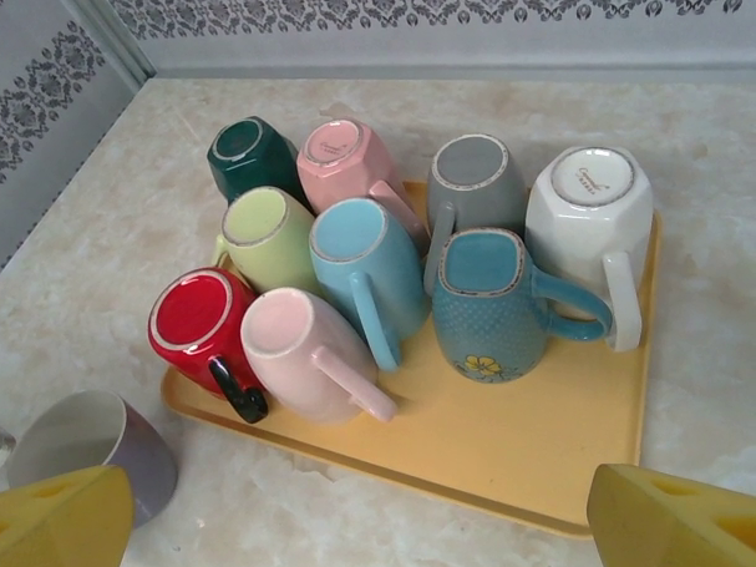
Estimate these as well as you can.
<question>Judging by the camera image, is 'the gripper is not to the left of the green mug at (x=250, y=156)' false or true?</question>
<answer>true</answer>
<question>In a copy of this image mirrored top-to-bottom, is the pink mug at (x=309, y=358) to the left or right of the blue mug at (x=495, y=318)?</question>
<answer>left</answer>
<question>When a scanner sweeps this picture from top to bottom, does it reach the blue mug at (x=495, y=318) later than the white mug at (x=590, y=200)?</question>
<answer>yes</answer>
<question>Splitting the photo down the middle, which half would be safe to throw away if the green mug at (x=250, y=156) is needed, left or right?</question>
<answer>right</answer>
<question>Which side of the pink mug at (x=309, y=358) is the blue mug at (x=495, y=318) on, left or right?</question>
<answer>right</answer>
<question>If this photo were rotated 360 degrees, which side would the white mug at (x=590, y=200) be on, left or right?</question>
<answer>right</answer>
